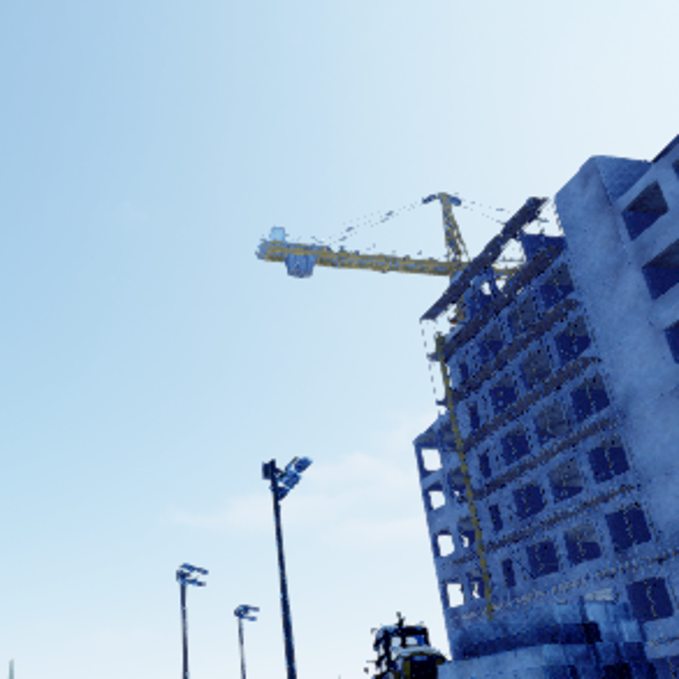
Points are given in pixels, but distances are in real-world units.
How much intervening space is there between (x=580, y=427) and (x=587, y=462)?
10.2ft

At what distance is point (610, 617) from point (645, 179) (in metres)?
36.0

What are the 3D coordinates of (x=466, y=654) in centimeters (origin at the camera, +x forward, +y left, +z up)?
(1765, -282, -742)

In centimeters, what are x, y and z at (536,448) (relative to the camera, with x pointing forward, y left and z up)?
(5291, -1275, -764)

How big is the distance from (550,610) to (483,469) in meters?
43.6

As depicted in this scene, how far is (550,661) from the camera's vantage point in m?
14.3

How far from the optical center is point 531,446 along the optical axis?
53.0 m

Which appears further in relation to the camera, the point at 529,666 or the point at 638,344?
the point at 638,344

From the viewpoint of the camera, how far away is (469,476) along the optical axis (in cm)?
5963

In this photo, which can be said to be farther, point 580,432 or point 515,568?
point 515,568

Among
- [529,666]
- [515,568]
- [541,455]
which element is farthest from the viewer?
[515,568]

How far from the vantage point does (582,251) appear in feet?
166

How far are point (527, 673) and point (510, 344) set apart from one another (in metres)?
40.1

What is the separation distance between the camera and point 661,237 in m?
44.8

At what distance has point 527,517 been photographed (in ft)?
174

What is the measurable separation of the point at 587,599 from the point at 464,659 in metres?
38.8

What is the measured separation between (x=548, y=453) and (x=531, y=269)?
12.4m

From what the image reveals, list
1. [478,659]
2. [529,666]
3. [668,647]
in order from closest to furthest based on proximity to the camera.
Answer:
[529,666]
[478,659]
[668,647]

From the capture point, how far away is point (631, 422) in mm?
45457

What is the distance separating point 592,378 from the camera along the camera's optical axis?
49.0m

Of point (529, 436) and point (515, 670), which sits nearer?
point (515, 670)

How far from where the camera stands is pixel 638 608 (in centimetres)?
4479

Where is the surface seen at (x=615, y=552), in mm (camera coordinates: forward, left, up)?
(45610, -15390, -12553)
